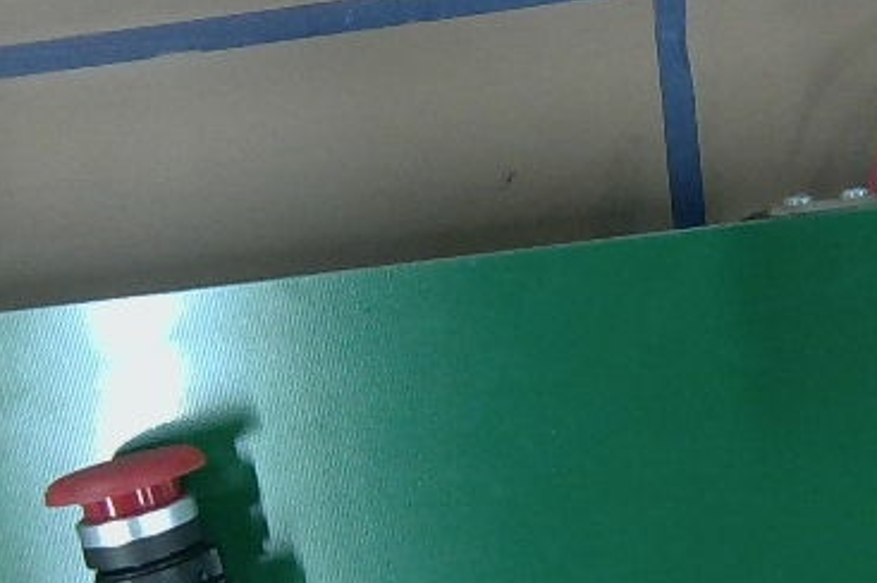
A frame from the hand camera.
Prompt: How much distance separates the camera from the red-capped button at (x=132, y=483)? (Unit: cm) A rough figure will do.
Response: 28 cm

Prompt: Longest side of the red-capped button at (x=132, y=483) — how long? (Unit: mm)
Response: 34 mm

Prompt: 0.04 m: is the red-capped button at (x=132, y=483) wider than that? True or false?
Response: False

